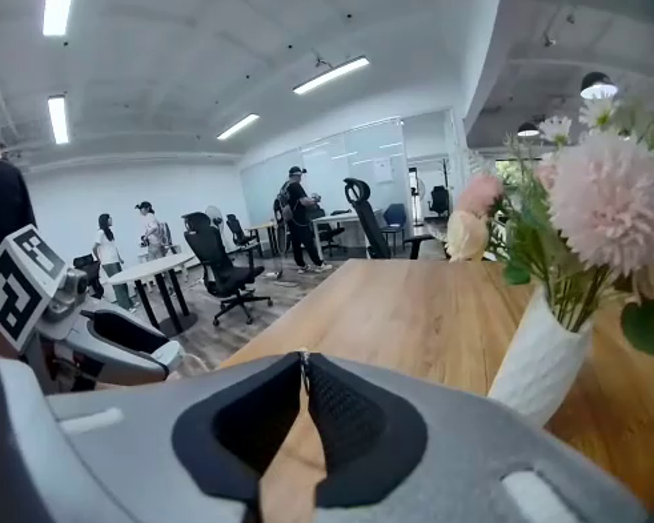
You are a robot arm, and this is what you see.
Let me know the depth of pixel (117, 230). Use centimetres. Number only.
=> 269.6
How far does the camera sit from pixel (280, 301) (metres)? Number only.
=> 2.247
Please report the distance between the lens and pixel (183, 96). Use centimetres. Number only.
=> 259.1
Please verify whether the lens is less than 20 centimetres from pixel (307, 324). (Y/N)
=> N
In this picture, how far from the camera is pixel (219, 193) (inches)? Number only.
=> 182.2
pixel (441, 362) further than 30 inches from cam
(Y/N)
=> N
